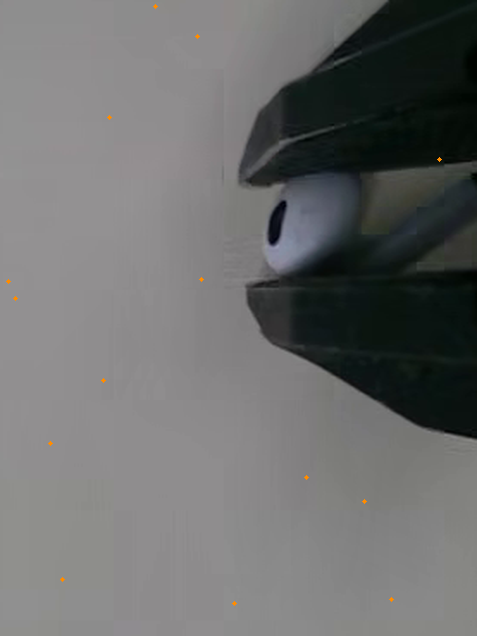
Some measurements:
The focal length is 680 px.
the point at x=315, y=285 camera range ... 7 cm.
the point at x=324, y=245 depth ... 9 cm.
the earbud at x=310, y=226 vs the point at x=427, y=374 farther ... The earbud at x=310, y=226.
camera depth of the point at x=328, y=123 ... 7 cm.
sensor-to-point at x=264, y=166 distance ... 8 cm.
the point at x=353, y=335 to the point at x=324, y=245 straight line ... 2 cm.
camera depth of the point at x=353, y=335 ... 7 cm.
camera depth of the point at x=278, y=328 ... 8 cm.
